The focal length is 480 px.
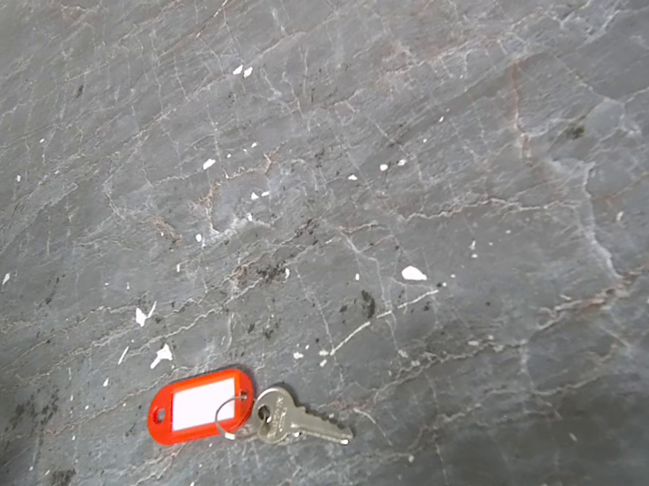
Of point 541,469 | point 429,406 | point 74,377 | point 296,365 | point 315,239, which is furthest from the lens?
point 74,377

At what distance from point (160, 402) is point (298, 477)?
0.224ft

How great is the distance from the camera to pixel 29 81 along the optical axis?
359 millimetres

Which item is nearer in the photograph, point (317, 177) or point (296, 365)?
point (296, 365)

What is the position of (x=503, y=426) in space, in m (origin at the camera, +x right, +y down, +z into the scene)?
(0.053, 0.051, 0.135)

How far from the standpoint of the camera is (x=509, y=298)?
15.0 centimetres

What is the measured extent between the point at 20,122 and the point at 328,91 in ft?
0.782

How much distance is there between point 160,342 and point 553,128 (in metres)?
0.174

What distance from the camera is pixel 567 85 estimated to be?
174mm

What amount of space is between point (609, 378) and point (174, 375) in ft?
0.516

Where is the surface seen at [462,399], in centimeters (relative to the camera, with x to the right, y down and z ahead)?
(4.3, 4.6, 14.3)

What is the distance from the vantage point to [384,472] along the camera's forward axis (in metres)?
0.144

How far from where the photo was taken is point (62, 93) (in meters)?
0.331

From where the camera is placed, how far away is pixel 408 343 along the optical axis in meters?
0.158

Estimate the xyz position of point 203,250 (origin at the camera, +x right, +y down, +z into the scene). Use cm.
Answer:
(-5.4, 0.4, 21.7)

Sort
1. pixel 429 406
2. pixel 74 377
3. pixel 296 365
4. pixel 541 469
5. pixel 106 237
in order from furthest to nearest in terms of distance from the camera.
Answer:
pixel 106 237
pixel 74 377
pixel 296 365
pixel 429 406
pixel 541 469

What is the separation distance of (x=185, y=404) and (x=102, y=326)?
0.220 feet

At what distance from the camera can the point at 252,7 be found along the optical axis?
0.913 ft

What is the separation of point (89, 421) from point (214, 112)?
5.90 inches

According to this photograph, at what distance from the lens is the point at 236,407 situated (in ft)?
0.571

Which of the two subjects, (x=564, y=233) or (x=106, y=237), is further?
(x=106, y=237)

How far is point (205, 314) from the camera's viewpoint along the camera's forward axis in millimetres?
201

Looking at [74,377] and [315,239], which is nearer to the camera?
[315,239]
